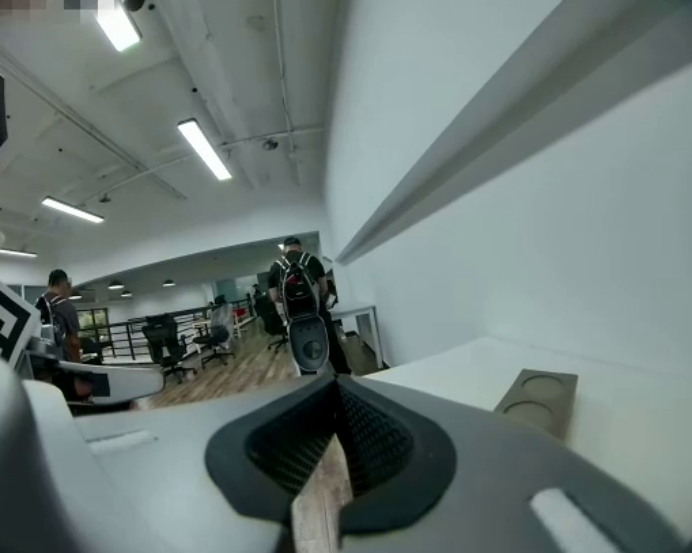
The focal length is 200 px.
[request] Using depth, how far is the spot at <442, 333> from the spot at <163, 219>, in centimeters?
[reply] about 536.3 cm
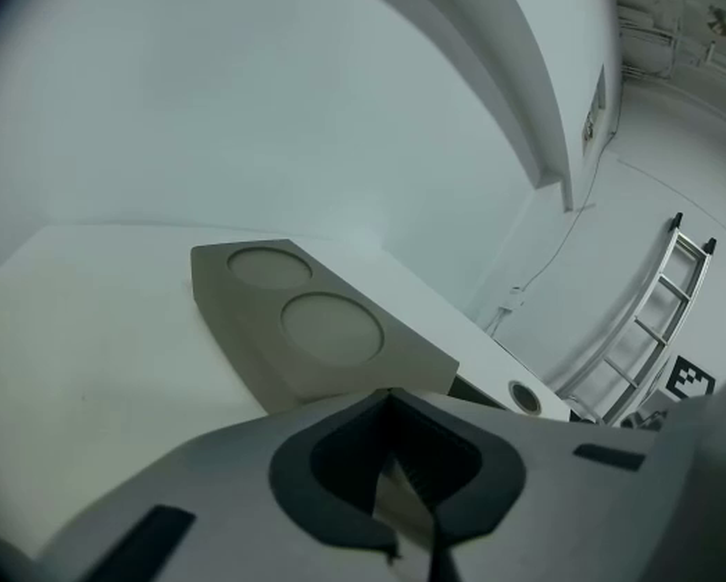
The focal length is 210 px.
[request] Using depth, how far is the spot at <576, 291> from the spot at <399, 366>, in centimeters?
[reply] about 217.4 cm
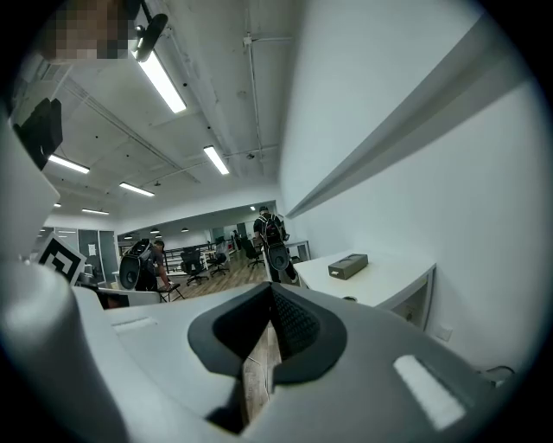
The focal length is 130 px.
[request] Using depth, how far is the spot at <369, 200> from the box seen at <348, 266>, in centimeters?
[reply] about 58.2 cm
